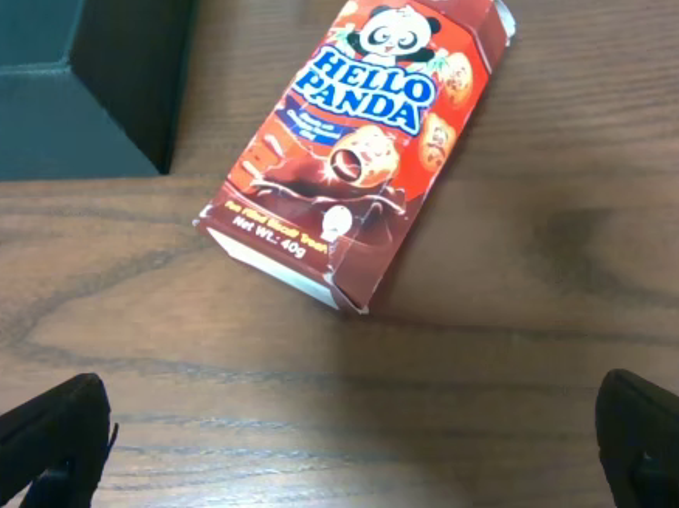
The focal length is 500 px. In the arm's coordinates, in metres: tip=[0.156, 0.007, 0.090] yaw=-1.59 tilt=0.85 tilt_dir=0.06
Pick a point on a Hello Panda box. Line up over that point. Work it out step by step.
Hello Panda box: pixel (309, 214)
Where the gripper would land: (368, 430)
Gap right in the picture ≈ -0.018 m
Gap up in the picture ≈ 0.070 m
Picture right, in the arm's axes = (cos(yaw), sin(yaw)) = (cos(-1.59), sin(-1.59)) = (-0.019, -1.000)
Picture up, in the arm's axes = (-sin(yaw), cos(yaw)) = (1.000, -0.019)
Move = gap right × picture right + gap up × picture up = -0.018 × (-0.019, -1.000) + 0.070 × (1.000, -0.019) = (0.070, 0.017) m
New position = tip + move = (0.156, 0.007) + (0.070, 0.017) = (0.226, 0.024) m
Length of the move = √(0.070² + 0.017²) = 0.072 m
Lined up already (within 0.02 m)? 0.072 ≥ 0.02, so no
